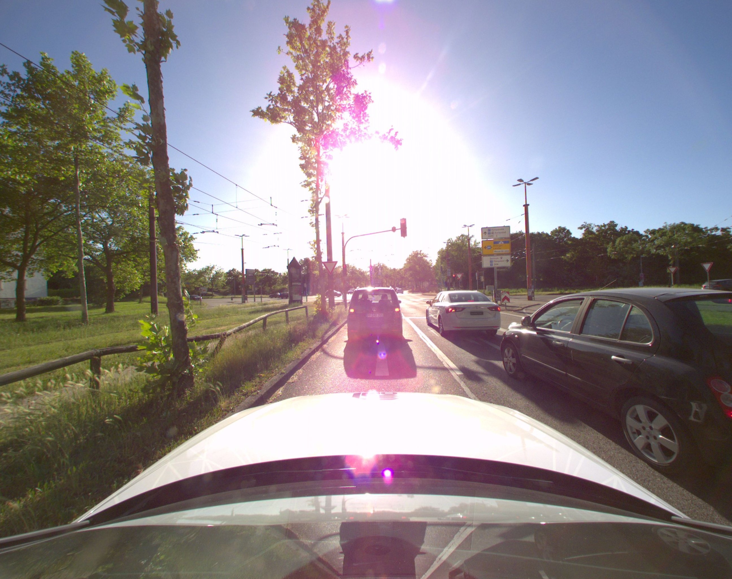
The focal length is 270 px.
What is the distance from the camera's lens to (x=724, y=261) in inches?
1999

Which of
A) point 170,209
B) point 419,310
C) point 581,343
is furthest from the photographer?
point 419,310

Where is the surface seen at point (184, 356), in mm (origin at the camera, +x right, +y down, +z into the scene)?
(-2517, 916, 3694)

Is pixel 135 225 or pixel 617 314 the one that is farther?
pixel 135 225

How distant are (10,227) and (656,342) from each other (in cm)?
3730

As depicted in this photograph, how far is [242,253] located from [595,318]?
182ft

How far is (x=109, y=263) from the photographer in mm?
26981

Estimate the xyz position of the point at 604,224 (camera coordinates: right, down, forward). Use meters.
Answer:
(54.02, -14.46, 63.29)

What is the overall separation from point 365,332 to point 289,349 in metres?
2.73

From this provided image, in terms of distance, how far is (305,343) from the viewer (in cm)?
702

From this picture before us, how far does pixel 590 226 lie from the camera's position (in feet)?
202

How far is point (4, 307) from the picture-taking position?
28.3m

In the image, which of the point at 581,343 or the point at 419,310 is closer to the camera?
the point at 581,343

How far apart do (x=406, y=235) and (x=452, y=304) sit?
9402 millimetres

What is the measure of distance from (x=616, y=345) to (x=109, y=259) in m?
37.3

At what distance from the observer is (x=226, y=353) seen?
5.28 m

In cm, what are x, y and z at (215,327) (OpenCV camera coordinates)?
(-663, 166, 1163)

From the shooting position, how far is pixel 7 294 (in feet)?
117

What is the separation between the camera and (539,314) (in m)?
4.08

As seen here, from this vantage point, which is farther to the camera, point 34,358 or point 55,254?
point 55,254

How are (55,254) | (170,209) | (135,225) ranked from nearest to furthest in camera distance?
(170,209) < (135,225) < (55,254)

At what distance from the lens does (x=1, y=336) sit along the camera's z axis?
862 cm

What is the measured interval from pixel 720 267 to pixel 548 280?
27.2 m
